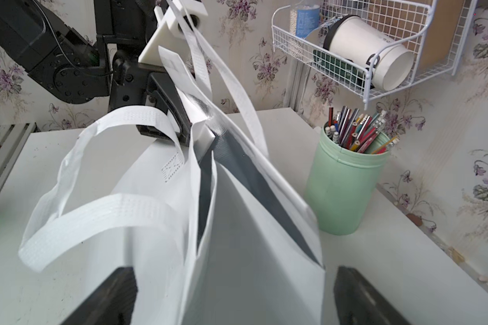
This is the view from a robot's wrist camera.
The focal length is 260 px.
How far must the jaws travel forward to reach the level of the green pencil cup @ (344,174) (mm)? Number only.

262

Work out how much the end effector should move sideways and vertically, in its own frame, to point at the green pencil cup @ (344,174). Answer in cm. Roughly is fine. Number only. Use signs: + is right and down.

(17, 14)

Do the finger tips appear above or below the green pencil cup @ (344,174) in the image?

below

